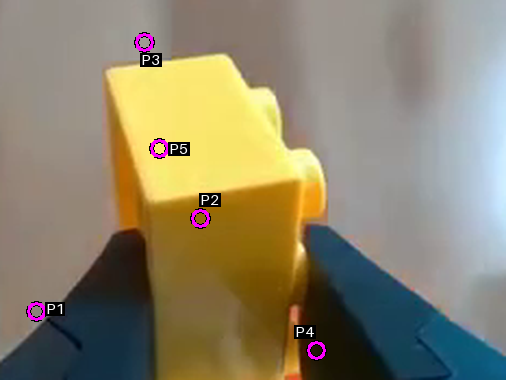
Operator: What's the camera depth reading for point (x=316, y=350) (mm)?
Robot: 89 mm
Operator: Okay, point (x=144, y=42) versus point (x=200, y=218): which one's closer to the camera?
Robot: point (x=200, y=218)
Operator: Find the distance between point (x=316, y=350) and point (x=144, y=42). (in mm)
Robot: 104 mm
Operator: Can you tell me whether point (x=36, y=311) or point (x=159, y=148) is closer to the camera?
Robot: point (x=159, y=148)
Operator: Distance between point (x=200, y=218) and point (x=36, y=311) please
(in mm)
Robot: 91 mm
